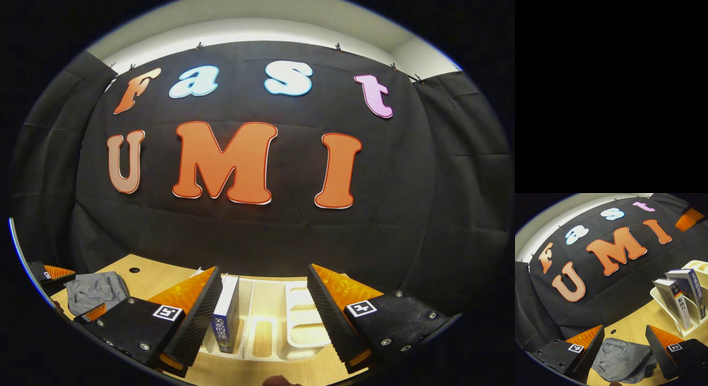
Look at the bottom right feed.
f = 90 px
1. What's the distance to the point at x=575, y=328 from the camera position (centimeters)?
Roughly 82.0cm.
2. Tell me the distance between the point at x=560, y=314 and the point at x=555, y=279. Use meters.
The distance is about 0.440m.
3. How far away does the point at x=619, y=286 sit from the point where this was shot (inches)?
The camera is 25.4in from the point at x=619, y=286.
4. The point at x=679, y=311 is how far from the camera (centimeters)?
The depth is 20.7cm.
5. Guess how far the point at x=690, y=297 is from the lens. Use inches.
It's roughly 9.0in from the lens.
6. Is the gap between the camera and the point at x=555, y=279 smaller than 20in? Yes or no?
No
